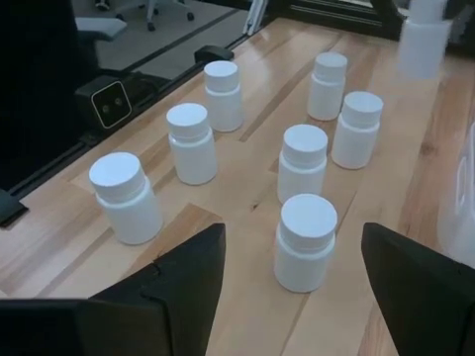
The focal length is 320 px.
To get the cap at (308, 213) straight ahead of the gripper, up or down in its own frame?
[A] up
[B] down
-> [B]
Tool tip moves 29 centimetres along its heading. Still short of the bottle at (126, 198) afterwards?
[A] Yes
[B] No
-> [B]
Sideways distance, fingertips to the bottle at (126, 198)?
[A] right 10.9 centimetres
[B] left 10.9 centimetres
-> [B]
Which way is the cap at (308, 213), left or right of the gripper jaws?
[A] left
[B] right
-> [B]
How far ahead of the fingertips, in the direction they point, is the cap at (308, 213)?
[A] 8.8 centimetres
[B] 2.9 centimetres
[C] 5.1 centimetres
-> [A]
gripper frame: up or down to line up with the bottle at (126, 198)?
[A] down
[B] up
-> [A]
